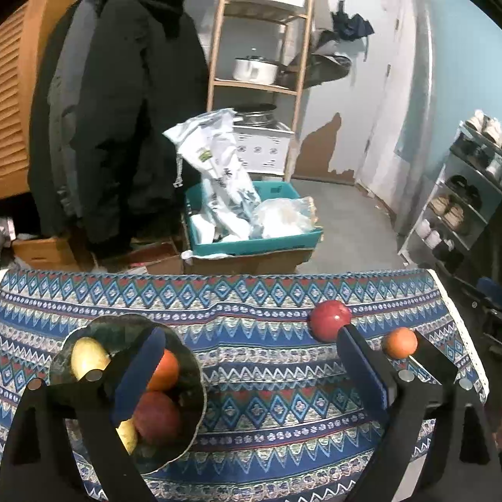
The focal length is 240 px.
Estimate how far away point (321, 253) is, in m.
1.131
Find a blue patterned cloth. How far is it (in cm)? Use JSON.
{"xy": [286, 429], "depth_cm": 26.2}
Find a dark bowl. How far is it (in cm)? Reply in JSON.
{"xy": [114, 331], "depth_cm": 32.0}
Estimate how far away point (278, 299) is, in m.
0.426
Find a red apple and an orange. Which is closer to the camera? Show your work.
Red apple: pixel (329, 316), depth ≈ 35.8 cm
Orange: pixel (164, 379), depth ≈ 27.0 cm
Compare the depths: 27.0 < 35.8
Closer: orange
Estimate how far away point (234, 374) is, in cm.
30.5
